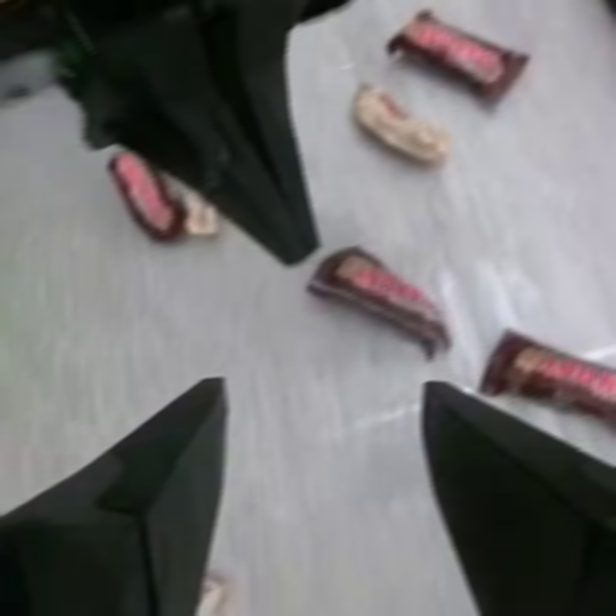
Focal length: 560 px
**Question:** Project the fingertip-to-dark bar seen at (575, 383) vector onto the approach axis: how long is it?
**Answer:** 17.5 centimetres

